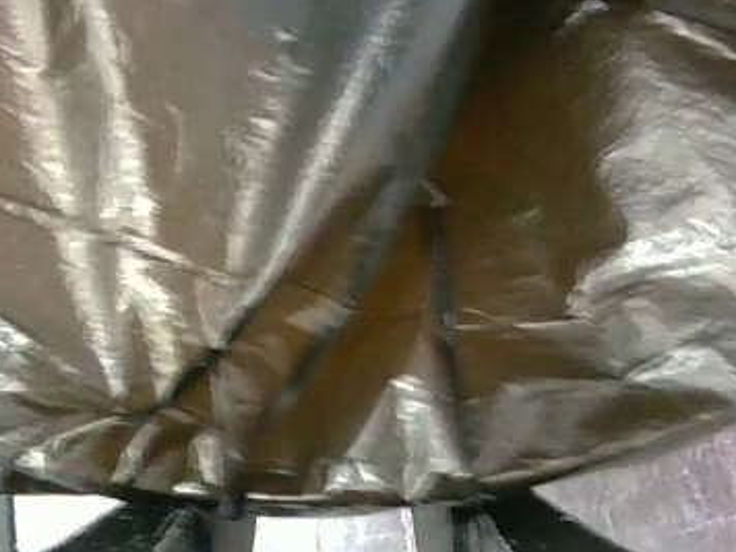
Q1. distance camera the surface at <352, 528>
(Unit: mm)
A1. The depth is 335 mm.

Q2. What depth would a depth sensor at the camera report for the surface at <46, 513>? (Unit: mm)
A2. The depth is 350 mm.

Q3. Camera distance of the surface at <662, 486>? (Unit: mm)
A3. Depth: 322 mm.

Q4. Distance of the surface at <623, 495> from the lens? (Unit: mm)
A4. It's 324 mm away.

